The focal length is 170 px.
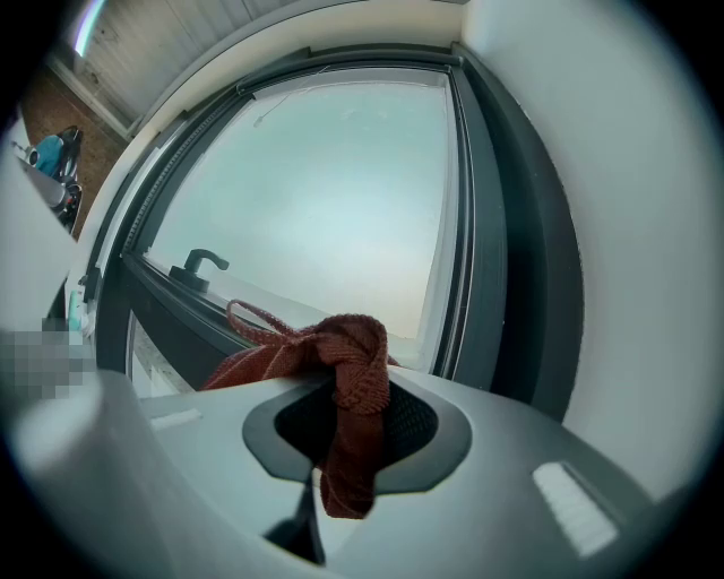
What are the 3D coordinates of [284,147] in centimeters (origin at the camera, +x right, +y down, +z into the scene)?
(-17.3, -30.3, 30.1)

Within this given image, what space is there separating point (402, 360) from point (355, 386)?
0.375 feet

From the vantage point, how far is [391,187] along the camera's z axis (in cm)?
23.7

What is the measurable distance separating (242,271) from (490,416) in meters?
0.307

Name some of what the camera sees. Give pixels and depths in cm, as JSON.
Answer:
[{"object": "cloth", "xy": [345, 351], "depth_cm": 8.1}]

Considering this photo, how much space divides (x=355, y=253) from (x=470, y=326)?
15.6 centimetres

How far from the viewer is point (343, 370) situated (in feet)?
0.259

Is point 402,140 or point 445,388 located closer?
point 445,388

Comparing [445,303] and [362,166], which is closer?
[445,303]

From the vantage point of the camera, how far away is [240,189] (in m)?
0.286

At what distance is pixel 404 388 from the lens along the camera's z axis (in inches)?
2.78

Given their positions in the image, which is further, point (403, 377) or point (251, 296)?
point (251, 296)

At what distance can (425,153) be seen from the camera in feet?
0.816

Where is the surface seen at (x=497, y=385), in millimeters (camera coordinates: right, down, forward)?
(90, 68, 87)

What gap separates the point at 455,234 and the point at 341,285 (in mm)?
141

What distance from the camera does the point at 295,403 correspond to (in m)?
0.059

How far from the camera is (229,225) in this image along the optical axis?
0.864ft

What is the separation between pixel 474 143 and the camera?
0.458ft
